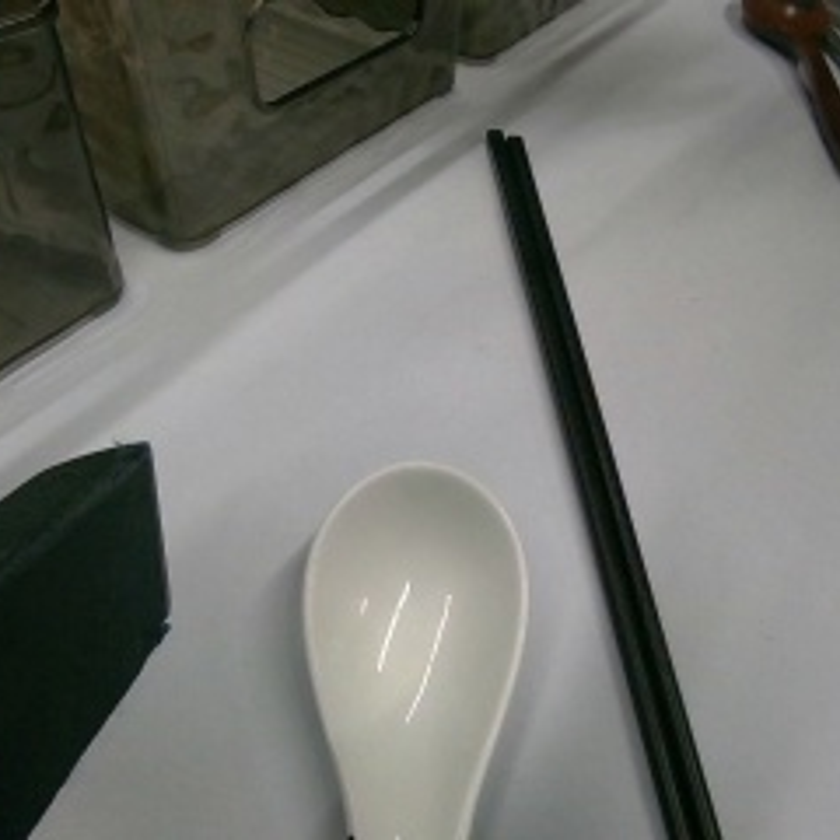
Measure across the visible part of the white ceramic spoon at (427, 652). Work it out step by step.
True size ≈ 3.8 cm
Edge pixels: (309, 652), (519, 652)
Apparent size = 519 - 309 = 210 px
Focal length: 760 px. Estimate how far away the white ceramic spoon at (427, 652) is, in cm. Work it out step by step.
Distance from the camera = focal length * true size / apparent size = 760 * 3.8 / 210 = 13.8 cm
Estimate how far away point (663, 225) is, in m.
0.260
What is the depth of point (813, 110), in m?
0.327
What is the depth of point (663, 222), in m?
0.261
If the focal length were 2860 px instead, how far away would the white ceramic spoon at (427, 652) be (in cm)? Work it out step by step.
Distance from the camera = focal length * true size / apparent size = 2860 * 3.8 / 210 = 51.8 cm
